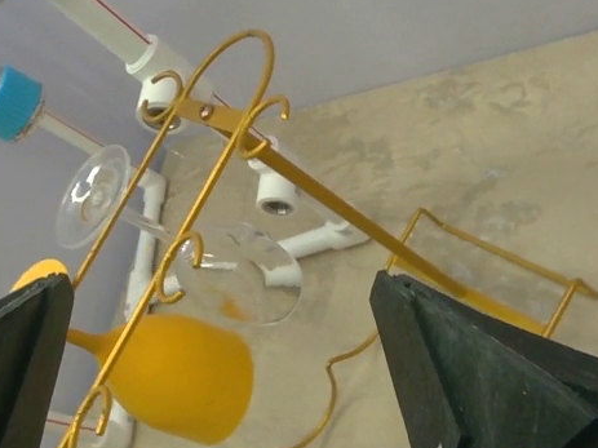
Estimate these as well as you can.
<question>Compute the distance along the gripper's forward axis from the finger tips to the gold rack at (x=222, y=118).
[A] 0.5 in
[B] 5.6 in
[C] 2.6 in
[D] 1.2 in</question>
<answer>[B] 5.6 in</answer>
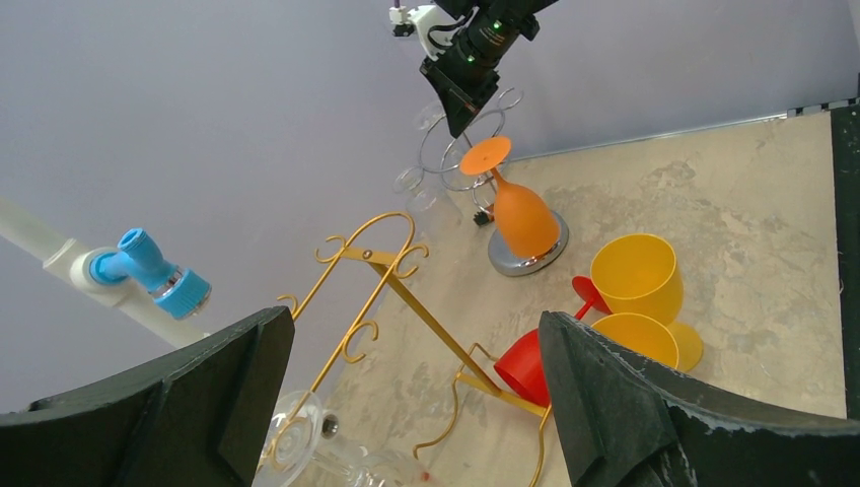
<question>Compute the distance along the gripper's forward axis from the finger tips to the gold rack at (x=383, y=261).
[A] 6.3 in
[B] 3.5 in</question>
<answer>[A] 6.3 in</answer>
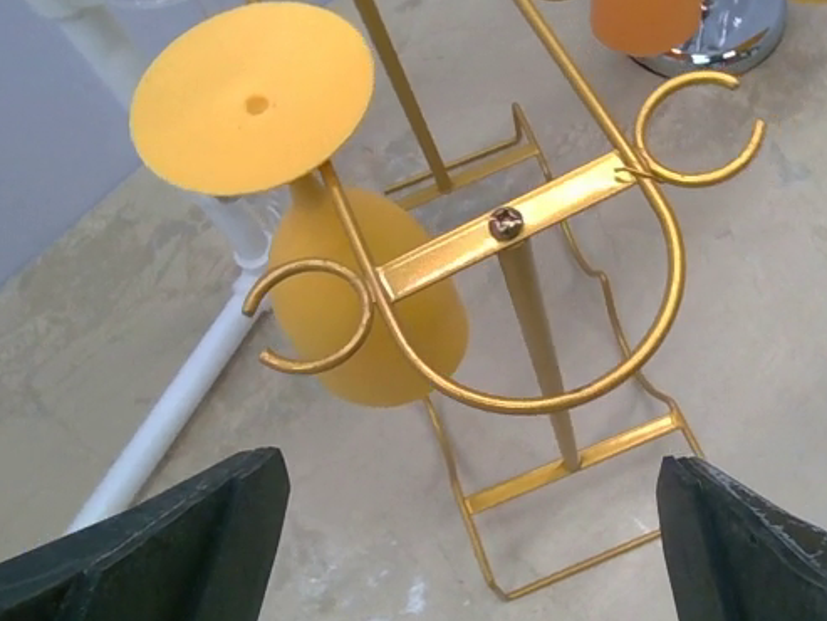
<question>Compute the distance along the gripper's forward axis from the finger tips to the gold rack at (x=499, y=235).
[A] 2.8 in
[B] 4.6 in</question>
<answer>[A] 2.8 in</answer>
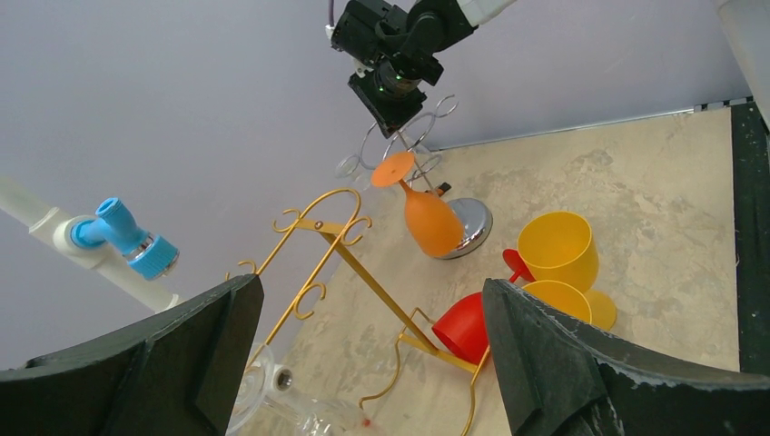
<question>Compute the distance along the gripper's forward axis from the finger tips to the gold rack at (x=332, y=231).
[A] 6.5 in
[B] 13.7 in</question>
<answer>[A] 6.5 in</answer>
